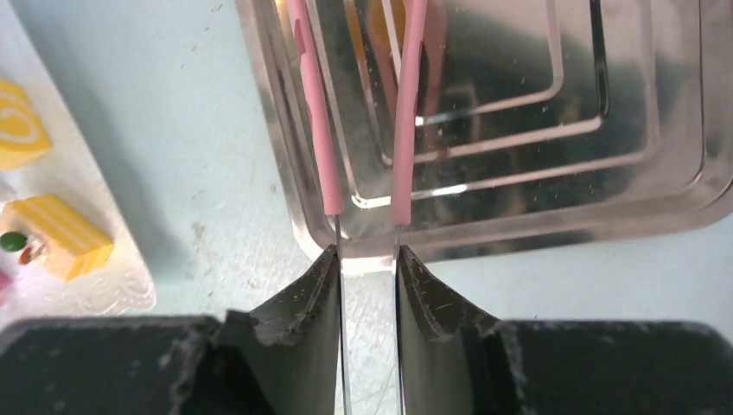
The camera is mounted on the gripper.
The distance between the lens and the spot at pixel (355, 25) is 22 centimeters.
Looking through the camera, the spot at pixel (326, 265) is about 12 centimeters away.
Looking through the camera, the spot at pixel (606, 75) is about 20 centimeters away.
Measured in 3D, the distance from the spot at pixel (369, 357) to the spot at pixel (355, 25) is 22 centimeters.
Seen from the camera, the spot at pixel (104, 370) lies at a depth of 3 centimeters.
